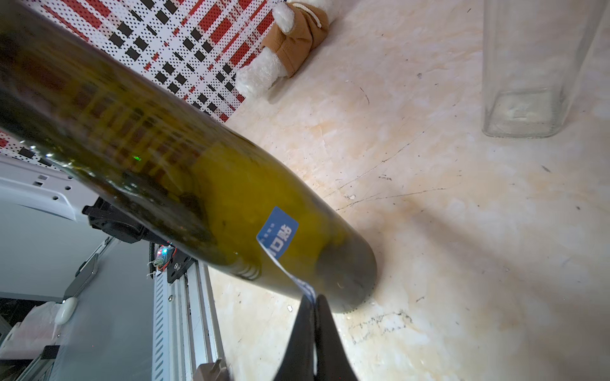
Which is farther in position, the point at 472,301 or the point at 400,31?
the point at 400,31

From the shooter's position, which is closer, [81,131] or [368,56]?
[81,131]

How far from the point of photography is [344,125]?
0.337 metres

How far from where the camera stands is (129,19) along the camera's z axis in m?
0.495

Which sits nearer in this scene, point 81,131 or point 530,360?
point 81,131

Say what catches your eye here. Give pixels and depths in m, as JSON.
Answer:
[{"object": "blue label", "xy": [277, 236], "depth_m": 0.114}]

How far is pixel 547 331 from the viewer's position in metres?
0.141

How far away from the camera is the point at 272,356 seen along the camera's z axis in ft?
0.773

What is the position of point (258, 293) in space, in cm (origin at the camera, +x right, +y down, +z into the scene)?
(-6.4, 13.2, 28.4)

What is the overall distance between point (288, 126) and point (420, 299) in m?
0.344

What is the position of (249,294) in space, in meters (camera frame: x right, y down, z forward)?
(-0.079, 0.136, 0.292)

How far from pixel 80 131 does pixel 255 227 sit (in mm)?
74

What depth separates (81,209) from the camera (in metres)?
0.323

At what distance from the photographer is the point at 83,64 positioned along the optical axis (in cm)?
8.0

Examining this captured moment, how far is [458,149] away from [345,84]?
229 millimetres

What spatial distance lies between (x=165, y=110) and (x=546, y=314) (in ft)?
0.837

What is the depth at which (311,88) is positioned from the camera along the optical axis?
17.44 inches

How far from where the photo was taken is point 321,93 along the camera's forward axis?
413mm
